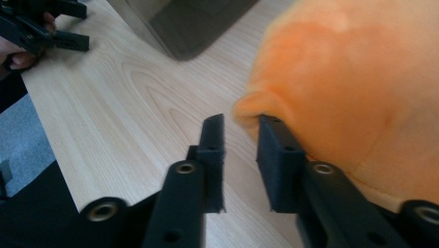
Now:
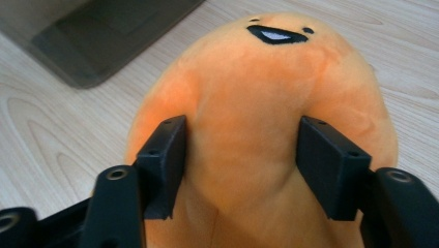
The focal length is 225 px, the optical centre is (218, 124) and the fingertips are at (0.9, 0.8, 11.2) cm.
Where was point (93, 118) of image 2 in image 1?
[194, 82]
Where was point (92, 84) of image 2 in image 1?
[191, 56]
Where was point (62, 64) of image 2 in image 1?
[166, 43]
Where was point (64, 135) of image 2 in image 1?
[173, 96]
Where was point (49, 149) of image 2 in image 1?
[163, 106]
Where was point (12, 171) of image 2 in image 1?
[140, 121]
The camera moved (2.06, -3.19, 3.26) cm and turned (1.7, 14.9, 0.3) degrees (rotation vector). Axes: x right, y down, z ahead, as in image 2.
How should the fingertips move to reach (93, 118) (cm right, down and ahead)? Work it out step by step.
In image 1: (194, 82)
Lens distortion: small
With the camera's turn undone = (194, 82) rotated by (-1.7, -14.9, -0.3) degrees = (132, 87)
Shift in x = 132 - 93 = 39 px
Pixels from centre = 132 - 218 = -86 px
Depth = (focal length · move right - pixels from centre · move ahead) / shift = (225 · 2.06 - (-86) · 3.26) / 39 = (463.5 - (-280.36)) / 39 = 743.86 / 39 = 19.1 cm
Right of the camera = (x - centre x) · depth / focal length = (93 - 218) · 19.1 / 225 = -10.6 cm
Down from the camera = (y - centre y) · depth / focal length = (118 - 124) · 19.1 / 225 = -0.5 cm
Offset = (right, down, depth) - fingertips = (-10.6, -0.5, 19.1) - (0.9, 0.8, 11.2) = (-11.5, -1.3, 7.9) cm
Between the fingers? no
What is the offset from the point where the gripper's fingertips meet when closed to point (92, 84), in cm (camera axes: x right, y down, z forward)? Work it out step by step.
In image 1: (191, 56)
Lens distortion: small
With the camera's turn undone = (191, 56) rotated by (-1.7, -14.9, -0.3) degrees = (128, 59)
Shift in x = 128 - 92 = 36 px
Pixels from centre = 128 - 218 = -90 px
Depth = (focal length · move right - pixels from centre · move ahead) / shift = (225 · 2.06 - (-90) · 3.26) / 36 = (463.5 - (-293.4)) / 36 = 756.9 / 36 = 21.0 cm
Right of the camera = (x - centre x) · depth / focal length = (92 - 218) · 21.0 / 225 = -11.8 cm
Down from the camera = (y - centre y) · depth / focal length = (84 - 124) · 21.0 / 225 = -3.7 cm
Offset = (right, down, depth) - fingertips = (-11.8, -3.7, 21.0) - (0.9, 0.8, 11.2) = (-12.7, -4.5, 9.8) cm
Between the fingers? no
